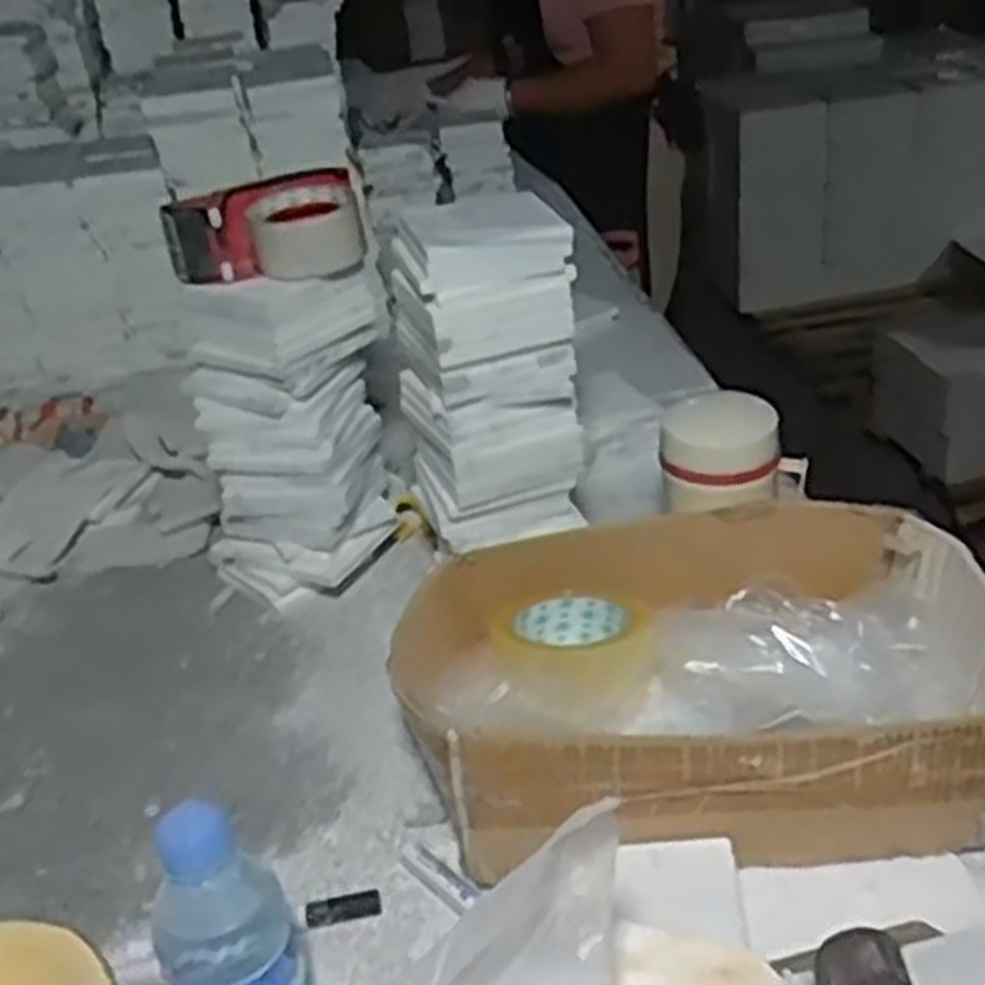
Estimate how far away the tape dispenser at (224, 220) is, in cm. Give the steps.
Opposite edges: (166, 246), (357, 207)
Physical size ≈ 14.7 cm
Apparent size = sqrt((357 - 166)^2 + (246 - 207)^2) = 195 px
Focal length ≈ 1150 px
Distance from the camera = focal length * physical size / apparent size = 1150 * 14.7 / 195 = 86.7 cm
